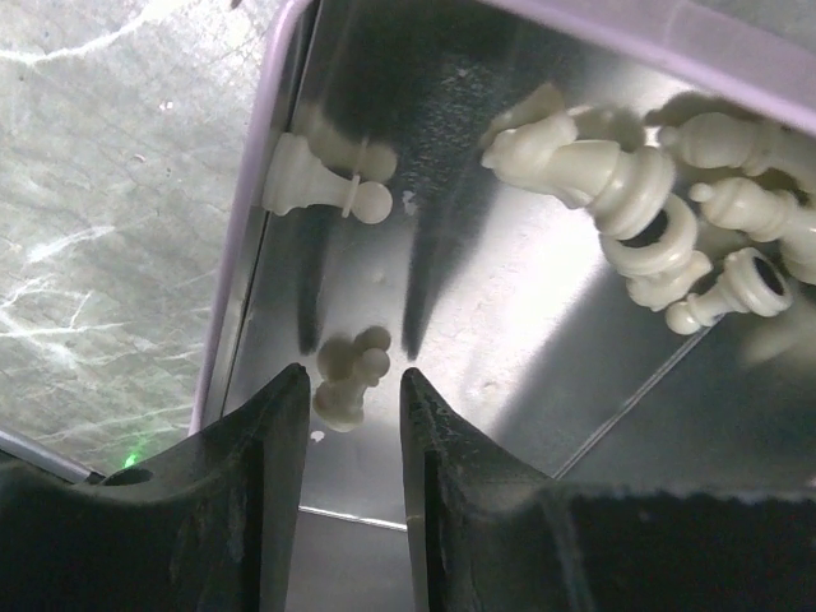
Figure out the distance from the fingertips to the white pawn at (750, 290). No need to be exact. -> approx 9 cm
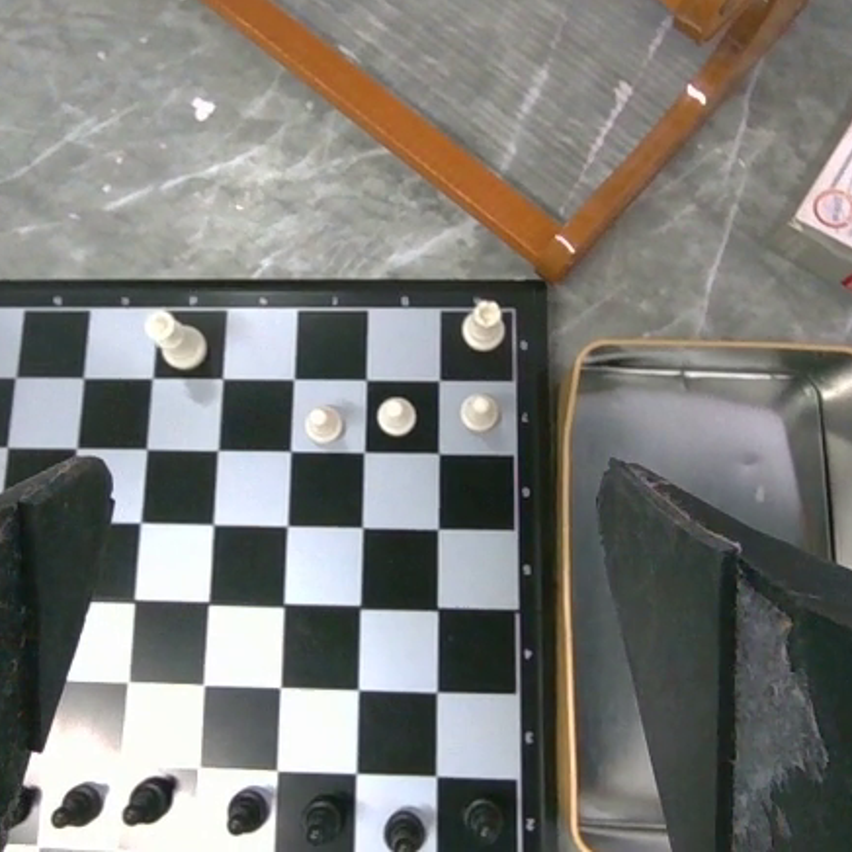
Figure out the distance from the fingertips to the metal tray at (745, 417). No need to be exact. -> approx 27 cm
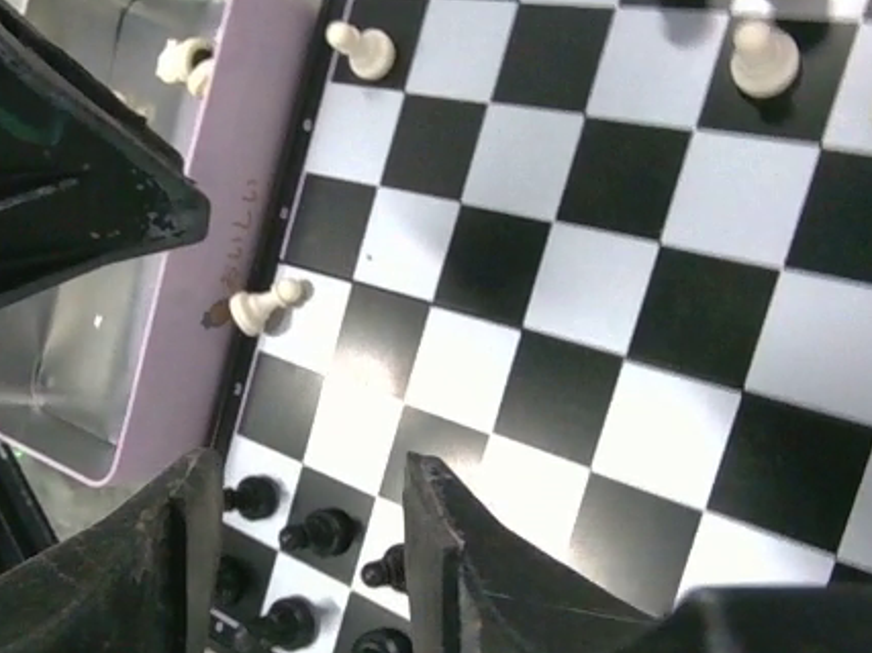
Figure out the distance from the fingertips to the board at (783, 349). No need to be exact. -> approx 14 cm
